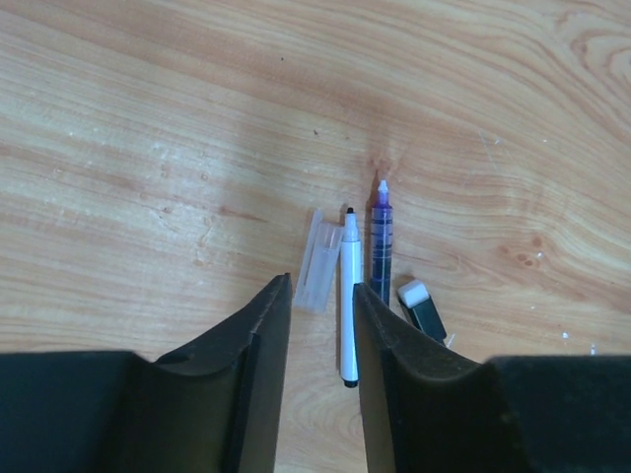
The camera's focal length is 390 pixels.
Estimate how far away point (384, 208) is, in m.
0.17
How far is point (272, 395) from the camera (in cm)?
10.3
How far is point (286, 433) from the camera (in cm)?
19.0
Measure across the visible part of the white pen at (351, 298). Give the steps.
True size ≈ 8.6 cm
Edges: (351, 208), (351, 386)
Size in pixels = 386 - 208 = 178 px
